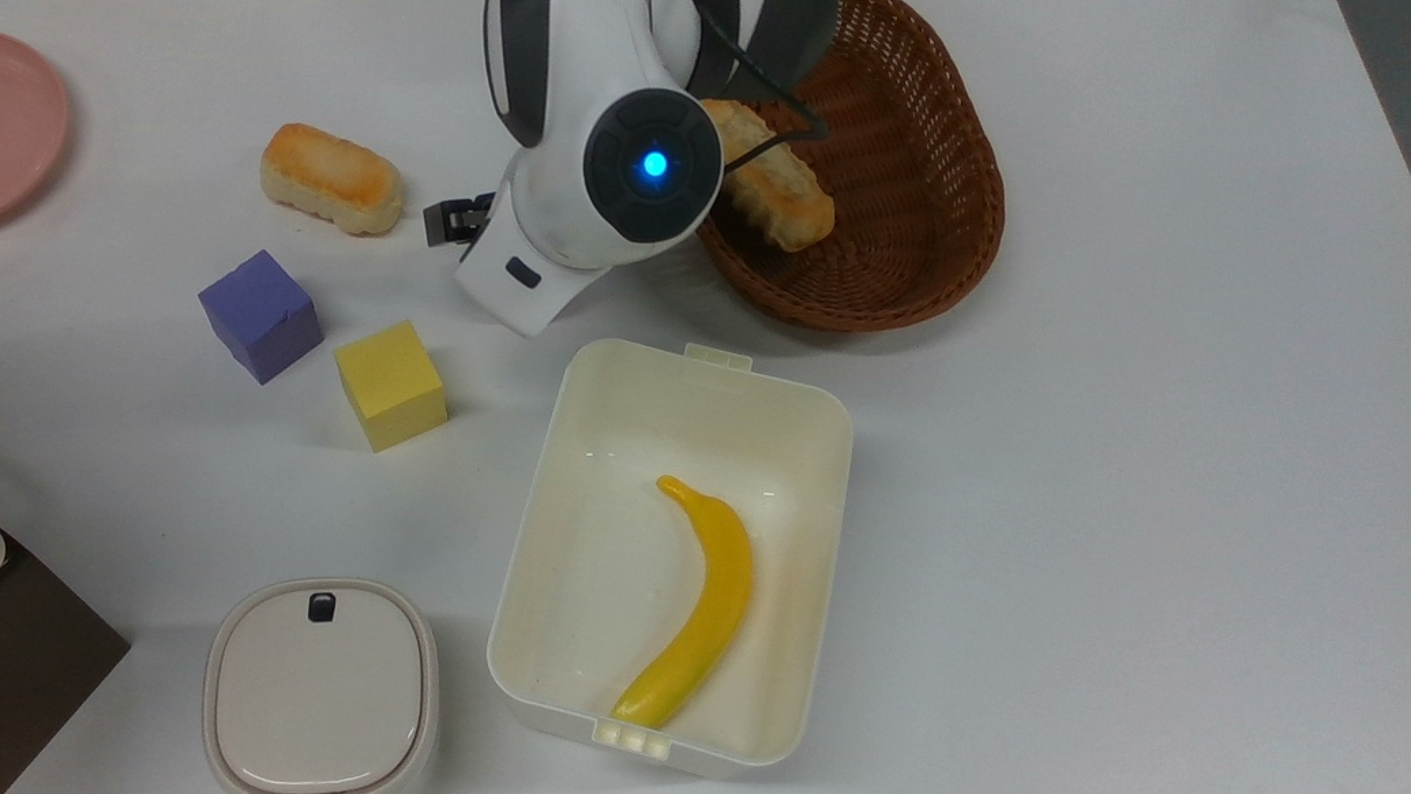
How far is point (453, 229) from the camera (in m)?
0.796
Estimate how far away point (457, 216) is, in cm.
79.6
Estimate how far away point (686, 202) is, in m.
0.577
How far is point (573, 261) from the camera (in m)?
0.687
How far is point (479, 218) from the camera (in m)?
0.802
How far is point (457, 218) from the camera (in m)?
0.797
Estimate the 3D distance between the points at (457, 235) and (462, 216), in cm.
1.3
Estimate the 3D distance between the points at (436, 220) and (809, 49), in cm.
28.9
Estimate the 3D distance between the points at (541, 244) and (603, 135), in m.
0.130
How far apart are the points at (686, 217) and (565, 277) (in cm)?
13.8
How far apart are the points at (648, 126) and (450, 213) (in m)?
0.256
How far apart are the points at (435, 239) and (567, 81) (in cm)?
26.2
